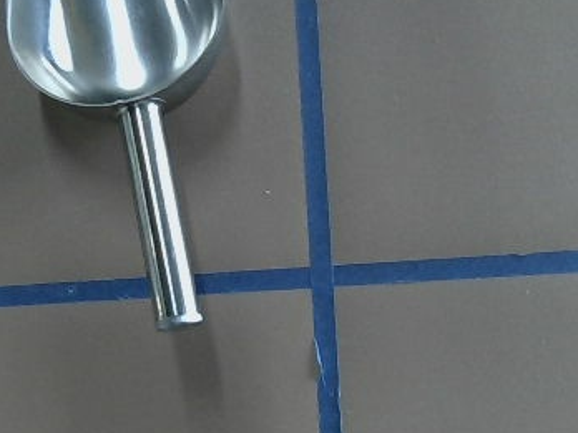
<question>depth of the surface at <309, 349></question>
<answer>0.349 meters</answer>
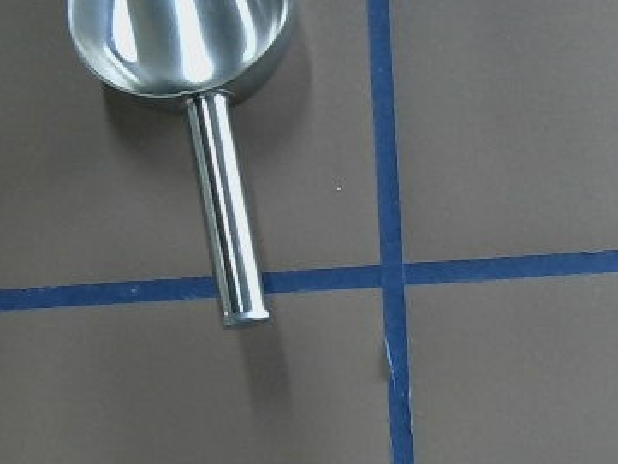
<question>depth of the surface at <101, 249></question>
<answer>0.370 meters</answer>
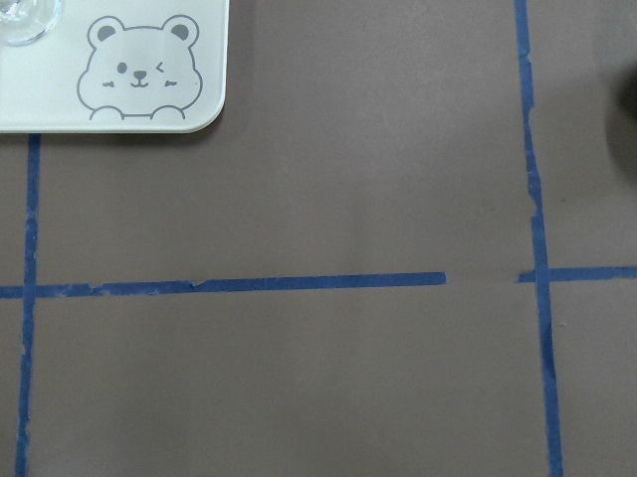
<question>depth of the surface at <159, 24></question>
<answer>0.381 meters</answer>
